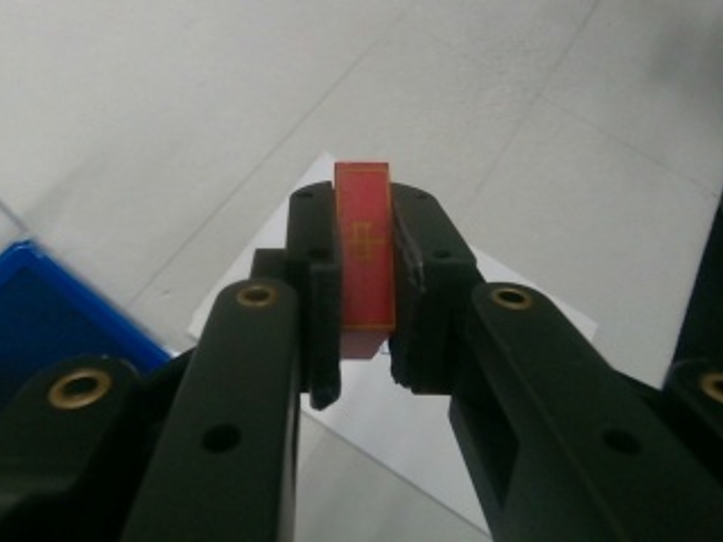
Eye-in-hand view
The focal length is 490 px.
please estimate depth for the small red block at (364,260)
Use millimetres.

Roughly 105 millimetres from the viewpoint.

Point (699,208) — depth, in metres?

Roughly 0.264 metres.

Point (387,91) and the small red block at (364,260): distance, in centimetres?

Close to 18.1 centimetres.

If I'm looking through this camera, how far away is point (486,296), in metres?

Its depth is about 0.082 metres.

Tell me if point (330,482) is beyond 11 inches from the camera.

no

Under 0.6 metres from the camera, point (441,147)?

yes

